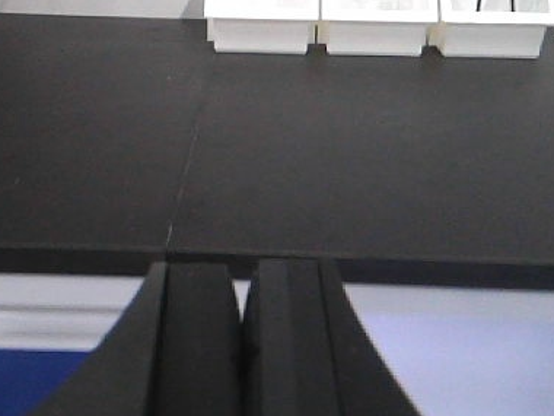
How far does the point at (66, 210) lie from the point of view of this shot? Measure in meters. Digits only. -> 0.560
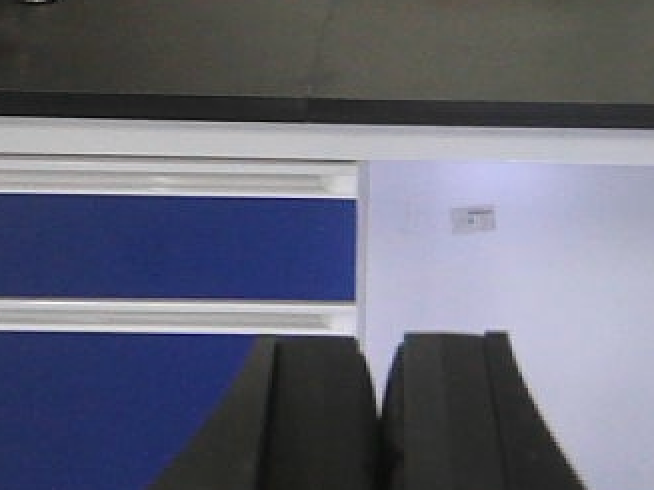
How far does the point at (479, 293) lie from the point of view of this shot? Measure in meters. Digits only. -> 1.327
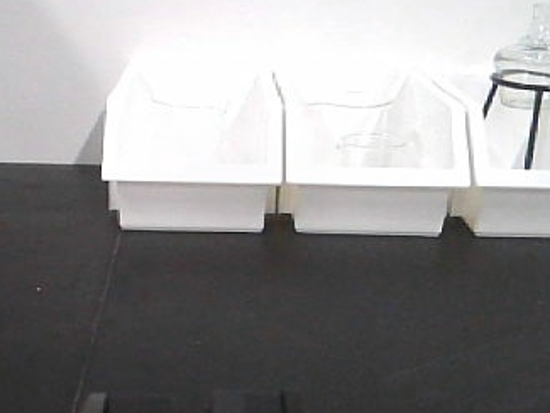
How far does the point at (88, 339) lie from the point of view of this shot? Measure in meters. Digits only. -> 0.542
